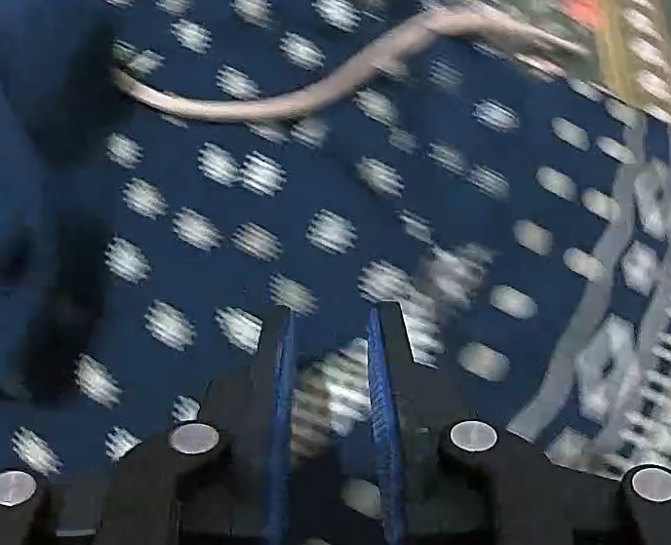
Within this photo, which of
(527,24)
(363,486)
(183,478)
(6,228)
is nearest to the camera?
(183,478)

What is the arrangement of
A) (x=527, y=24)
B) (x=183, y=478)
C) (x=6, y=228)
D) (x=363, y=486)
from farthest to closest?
1. (x=527, y=24)
2. (x=6, y=228)
3. (x=363, y=486)
4. (x=183, y=478)

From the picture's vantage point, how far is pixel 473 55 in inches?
7.27

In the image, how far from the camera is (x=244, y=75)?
196mm

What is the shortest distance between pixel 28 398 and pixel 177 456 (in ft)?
0.345

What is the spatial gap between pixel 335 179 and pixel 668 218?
108 mm

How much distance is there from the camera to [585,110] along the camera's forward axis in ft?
0.579

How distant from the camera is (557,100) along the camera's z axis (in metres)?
0.176

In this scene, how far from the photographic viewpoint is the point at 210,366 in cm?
16.2

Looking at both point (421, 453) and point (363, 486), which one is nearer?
point (421, 453)

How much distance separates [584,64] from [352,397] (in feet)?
0.571

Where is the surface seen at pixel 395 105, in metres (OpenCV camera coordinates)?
(0.019, -0.052, 0.185)

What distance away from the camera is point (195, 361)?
0.162 meters

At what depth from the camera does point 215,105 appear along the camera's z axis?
0.193 m

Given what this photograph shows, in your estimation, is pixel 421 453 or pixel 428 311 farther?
pixel 428 311

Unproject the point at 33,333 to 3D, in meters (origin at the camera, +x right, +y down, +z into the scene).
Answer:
(-0.090, 0.022, 0.165)

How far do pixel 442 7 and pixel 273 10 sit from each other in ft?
0.196

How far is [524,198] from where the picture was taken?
6.49 inches

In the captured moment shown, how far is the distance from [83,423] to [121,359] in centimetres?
2.2

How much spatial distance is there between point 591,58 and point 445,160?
114 mm

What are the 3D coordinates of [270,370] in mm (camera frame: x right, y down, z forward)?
(-11, 17, 101)

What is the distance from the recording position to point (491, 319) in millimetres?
153

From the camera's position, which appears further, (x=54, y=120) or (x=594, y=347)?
(x=54, y=120)
